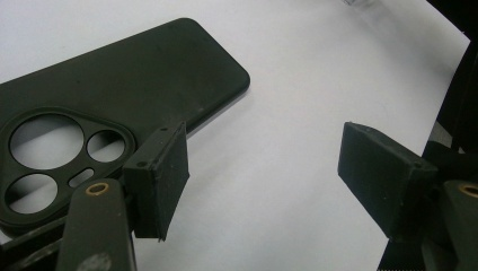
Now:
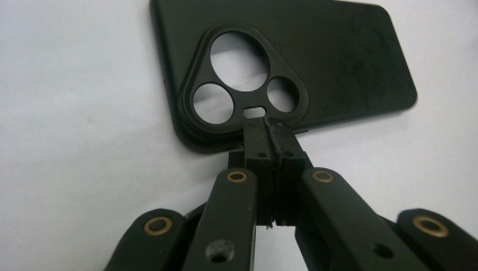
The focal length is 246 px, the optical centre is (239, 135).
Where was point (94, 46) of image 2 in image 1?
out of view
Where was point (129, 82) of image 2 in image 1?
out of view
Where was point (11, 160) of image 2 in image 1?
out of view
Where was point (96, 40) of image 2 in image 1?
out of view
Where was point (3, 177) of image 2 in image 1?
out of view
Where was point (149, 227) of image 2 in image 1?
on the gripper
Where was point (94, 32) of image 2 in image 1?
out of view
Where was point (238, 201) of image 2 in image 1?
on the gripper
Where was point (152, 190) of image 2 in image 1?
out of view
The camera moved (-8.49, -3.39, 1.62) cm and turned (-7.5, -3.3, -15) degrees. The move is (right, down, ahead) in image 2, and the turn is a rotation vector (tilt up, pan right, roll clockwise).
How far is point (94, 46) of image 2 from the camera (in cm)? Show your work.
In image 1: out of view, so can't triangulate
Depth ~ 9.9 cm
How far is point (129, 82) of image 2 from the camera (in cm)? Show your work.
In image 1: out of view, so can't triangulate
Depth ~ 10.1 cm
